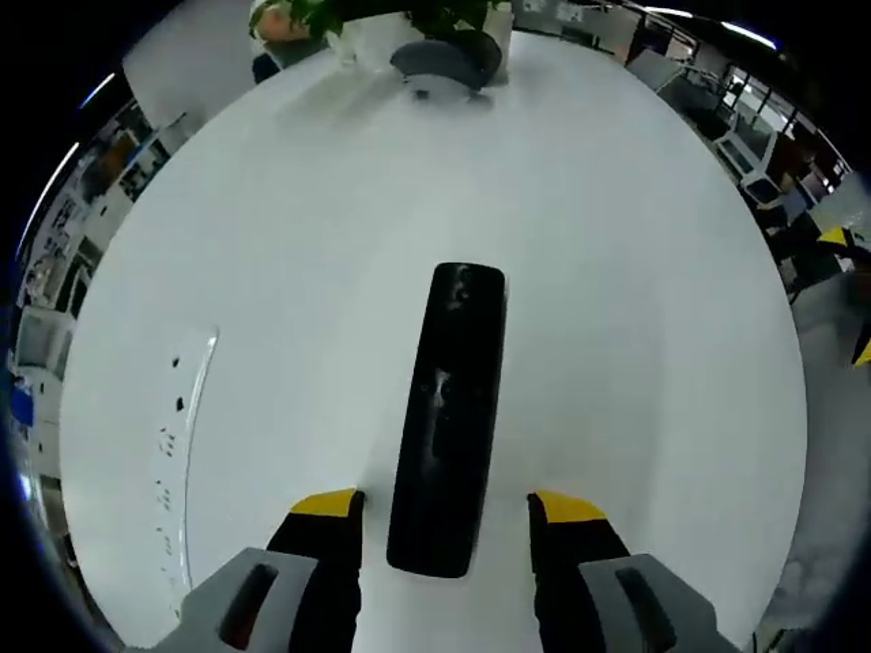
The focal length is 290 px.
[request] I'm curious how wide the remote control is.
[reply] Approx. 1.5 inches
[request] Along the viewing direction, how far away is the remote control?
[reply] Approx. 4.8 inches
